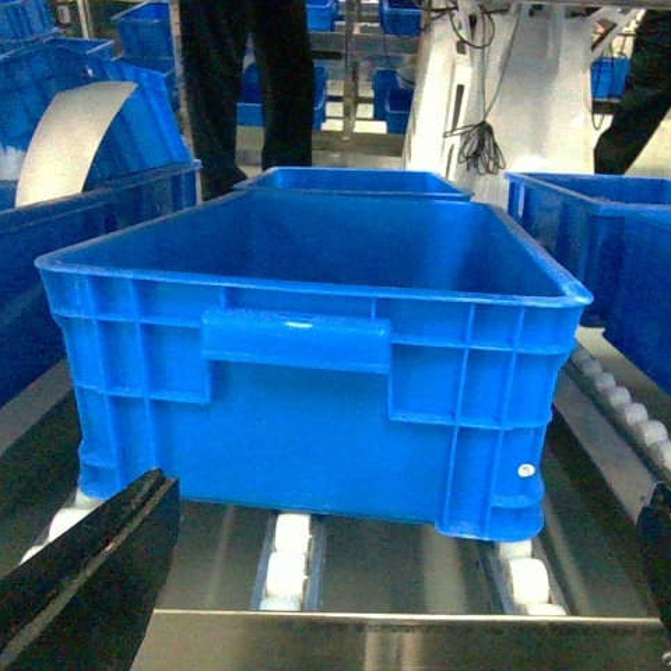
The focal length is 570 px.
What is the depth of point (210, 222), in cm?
58.0
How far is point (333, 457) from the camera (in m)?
0.35
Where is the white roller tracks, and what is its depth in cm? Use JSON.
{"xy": [288, 568], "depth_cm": 33.1}
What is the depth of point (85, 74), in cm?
71.3
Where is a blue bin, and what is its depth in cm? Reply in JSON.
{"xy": [315, 371], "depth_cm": 31.9}
